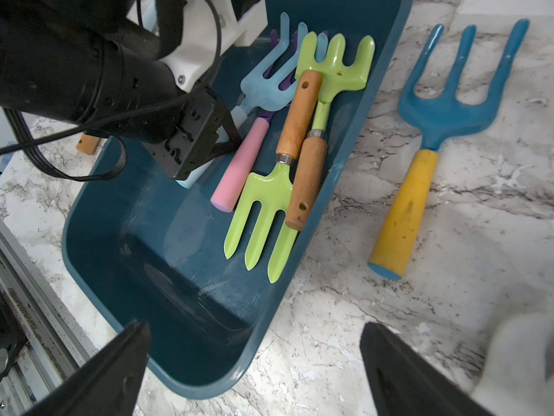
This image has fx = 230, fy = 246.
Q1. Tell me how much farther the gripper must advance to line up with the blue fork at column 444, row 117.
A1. Looks like 14.6 cm.

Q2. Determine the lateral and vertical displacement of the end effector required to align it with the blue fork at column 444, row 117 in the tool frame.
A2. In the gripper frame, pointing the fingers straight at the blue fork at column 444, row 117 calls for a shift of 16.4 cm to the right and 6.3 cm up.

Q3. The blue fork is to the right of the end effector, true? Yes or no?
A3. yes

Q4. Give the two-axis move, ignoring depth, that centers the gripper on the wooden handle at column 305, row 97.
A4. 5.2 cm to the right and 7.6 cm up should do it.

